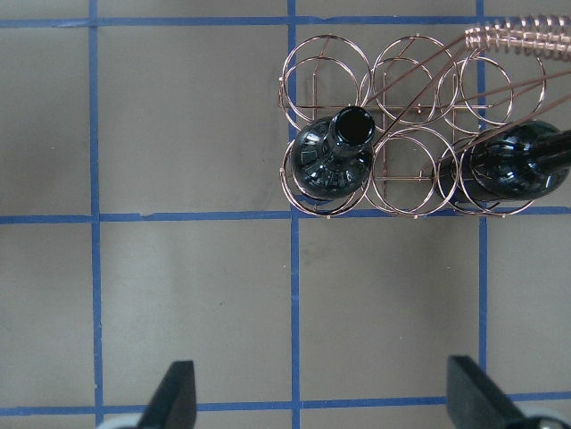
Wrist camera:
Should the coiled handle go down or up in the frame in order to reach the bottle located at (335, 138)? -> Down.
Alignment check: must the coiled handle move left or right in the picture to be in line with the fixed gripper? -> Left.
Is the bottle horizontally offset to the right of the gripper? -> Yes.
Would going 0.02 m forward take the gripper's fingertips beyond the coiled handle? -> No.
